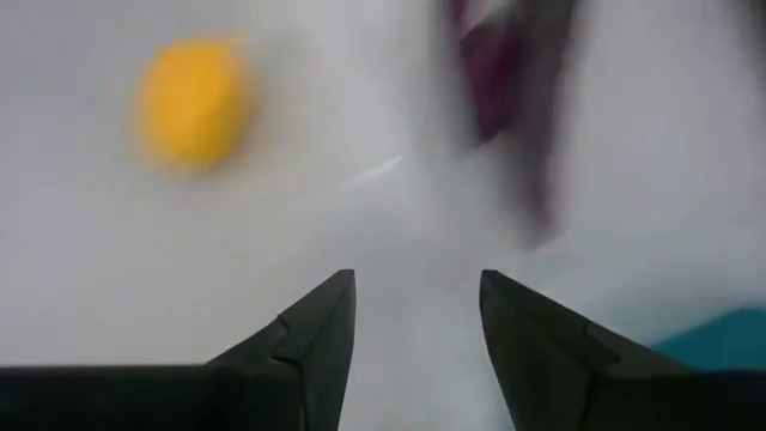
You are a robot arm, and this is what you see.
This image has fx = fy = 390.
Need the left-right offset of the yellow fruit wrt the fingertips.
=> 100 mm to the left.
The yellow fruit: still ahead of the fingertips after they advance 40 mm in the direction they face? (Y/N)
=> Y.
